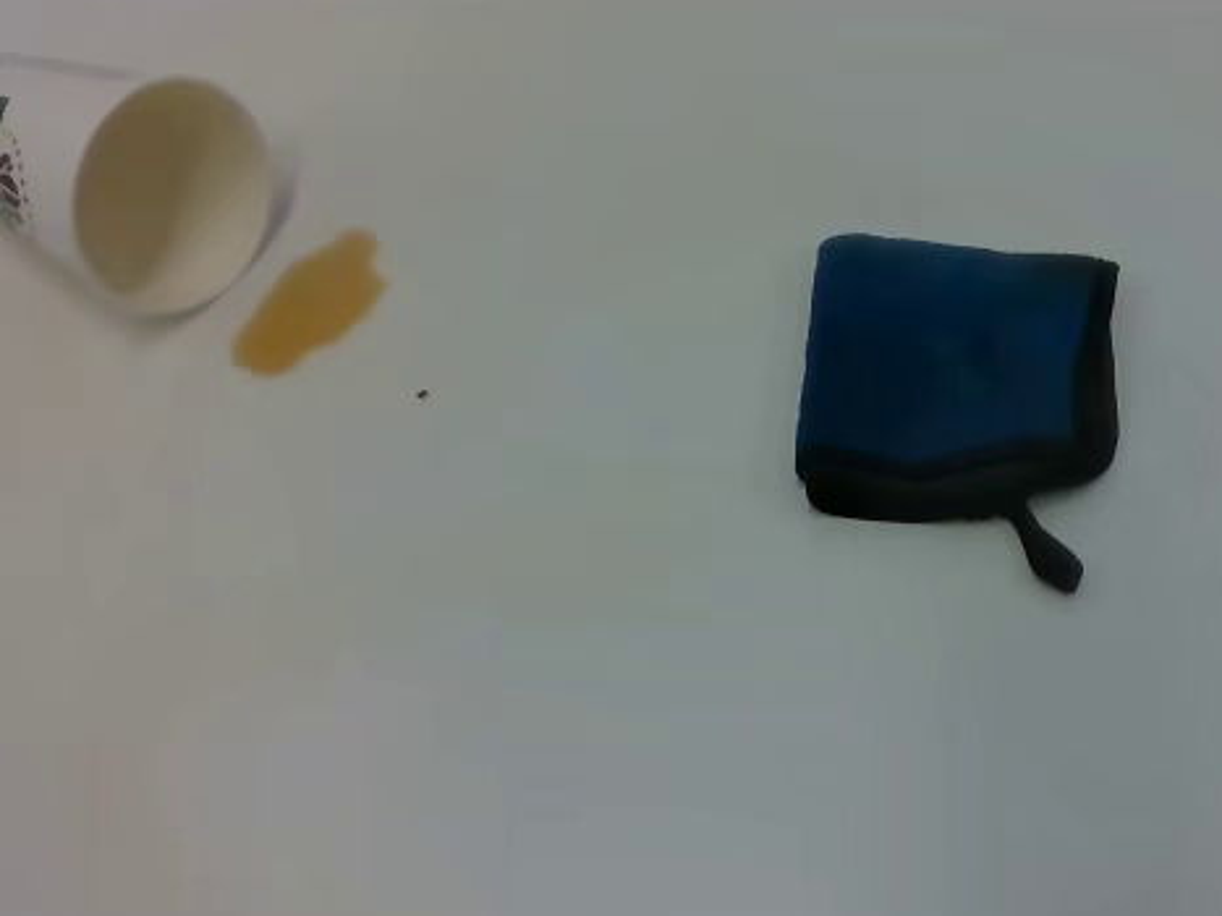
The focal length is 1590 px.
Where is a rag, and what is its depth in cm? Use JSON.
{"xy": [956, 378], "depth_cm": 58.1}
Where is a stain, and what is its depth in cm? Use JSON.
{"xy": [307, 302], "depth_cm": 63.0}
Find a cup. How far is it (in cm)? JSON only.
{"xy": [163, 194], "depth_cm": 62.3}
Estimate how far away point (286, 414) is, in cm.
60.1
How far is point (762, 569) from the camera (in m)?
0.559
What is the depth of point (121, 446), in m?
0.596
